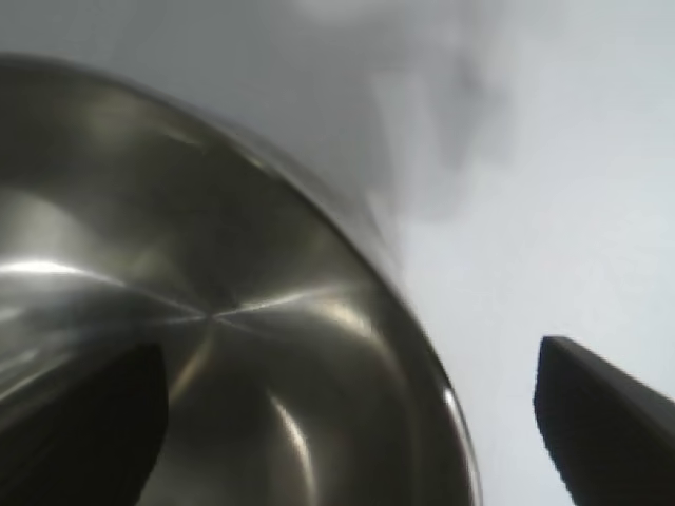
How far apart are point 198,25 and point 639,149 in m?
0.14

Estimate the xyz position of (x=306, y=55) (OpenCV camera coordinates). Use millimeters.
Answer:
(-11, -58, 169)

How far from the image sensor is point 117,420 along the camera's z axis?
9.8 centimetres

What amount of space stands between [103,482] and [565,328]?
0.472 ft

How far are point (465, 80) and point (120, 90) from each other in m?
0.11

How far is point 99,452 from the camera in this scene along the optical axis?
0.302ft

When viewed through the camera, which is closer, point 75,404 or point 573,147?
point 75,404

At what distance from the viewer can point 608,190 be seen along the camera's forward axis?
0.551 feet

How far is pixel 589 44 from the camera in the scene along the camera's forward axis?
0.16m

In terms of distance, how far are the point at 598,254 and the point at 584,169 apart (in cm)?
2.8

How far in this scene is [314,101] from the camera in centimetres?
17.2

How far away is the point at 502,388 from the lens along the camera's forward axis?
0.615ft

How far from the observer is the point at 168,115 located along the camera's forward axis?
0.580 feet

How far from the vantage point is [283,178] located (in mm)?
178

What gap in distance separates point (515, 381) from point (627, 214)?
65 millimetres

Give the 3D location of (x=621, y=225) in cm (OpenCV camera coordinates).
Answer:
(8.7, -0.5, 17.0)

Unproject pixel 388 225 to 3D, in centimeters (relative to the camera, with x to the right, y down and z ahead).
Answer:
(1.6, -0.5, 17.8)

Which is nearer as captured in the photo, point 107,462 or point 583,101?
point 107,462

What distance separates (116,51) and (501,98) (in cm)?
12.2

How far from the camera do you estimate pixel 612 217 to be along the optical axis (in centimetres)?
17.0

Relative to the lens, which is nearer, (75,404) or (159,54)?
(75,404)
